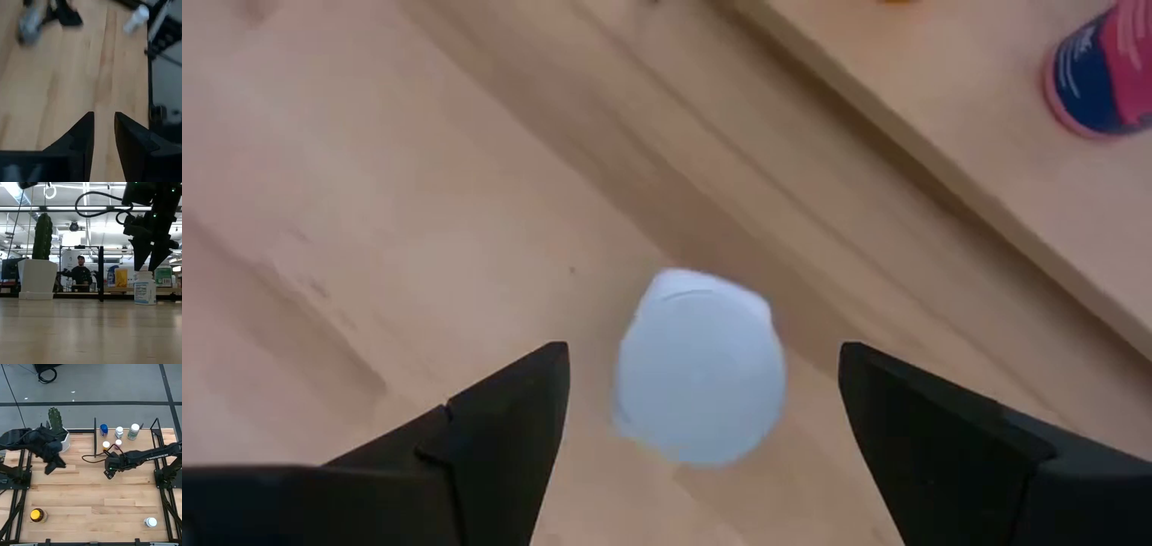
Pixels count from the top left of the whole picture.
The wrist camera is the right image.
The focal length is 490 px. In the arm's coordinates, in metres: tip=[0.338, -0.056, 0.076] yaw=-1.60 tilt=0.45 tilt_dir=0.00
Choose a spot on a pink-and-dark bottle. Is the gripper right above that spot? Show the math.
Pink-and-dark bottle: at (1101, 68)
Spot straight below the gripper: (709, 360)
Offset right in the picture: about 0.113 m
Offset up in the picture: about 0.079 m
Picture right, in the arm's axes = (cos(yaw), sin(yaw)) = (cos(-1.60), sin(-1.60)) = (-0.029, -1.000)
Picture up, in the arm's axes = (-sin(yaw), cos(yaw)) = (1.000, -0.029)
Move = offset right * picture right + offset up * picture up = 0.113 * (-0.029, -1.000) + 0.079 * (1.000, -0.029) = (0.076, -0.115) m
Goal = tip + move = (0.338, -0.056) + (0.076, -0.115) = (0.414, -0.171) m
Length of the move = sqrt(0.076^2 + (-0.115)^2) = 0.138 m
Lined up (within 0.02 m)? 0.138 >= 0.02, so no
